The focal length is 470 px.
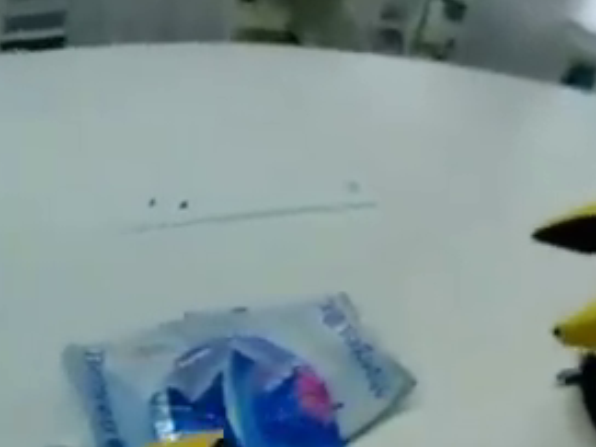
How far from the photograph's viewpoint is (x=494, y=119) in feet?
2.794

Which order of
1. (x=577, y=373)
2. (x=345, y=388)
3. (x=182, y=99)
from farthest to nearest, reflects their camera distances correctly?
(x=182, y=99) → (x=577, y=373) → (x=345, y=388)

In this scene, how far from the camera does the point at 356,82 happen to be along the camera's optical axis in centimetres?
86.5

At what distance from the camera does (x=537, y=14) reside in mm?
2448

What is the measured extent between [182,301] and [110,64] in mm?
591

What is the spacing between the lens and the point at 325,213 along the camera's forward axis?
19.18 inches

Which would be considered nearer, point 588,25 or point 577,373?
point 577,373

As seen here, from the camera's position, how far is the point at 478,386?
1.061ft

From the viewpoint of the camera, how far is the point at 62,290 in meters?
0.348

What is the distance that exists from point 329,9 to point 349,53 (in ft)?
8.058

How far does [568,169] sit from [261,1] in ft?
16.405

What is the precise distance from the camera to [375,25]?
9.384ft

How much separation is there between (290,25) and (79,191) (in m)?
4.056

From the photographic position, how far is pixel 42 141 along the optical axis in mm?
529

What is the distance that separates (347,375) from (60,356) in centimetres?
21.1

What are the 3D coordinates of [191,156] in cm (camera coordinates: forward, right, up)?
(54.5, -12.9, 7.8)

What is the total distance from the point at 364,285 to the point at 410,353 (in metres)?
0.080

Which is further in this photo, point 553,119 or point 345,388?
point 553,119

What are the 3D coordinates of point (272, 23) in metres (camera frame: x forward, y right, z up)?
(4.376, -0.342, 1.977)

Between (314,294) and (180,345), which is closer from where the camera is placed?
(180,345)

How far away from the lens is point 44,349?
0.986 feet

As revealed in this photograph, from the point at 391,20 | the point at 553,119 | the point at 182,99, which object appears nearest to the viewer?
the point at 182,99

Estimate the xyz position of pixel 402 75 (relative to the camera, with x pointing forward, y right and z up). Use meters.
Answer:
(0.980, 0.218, 0.329)
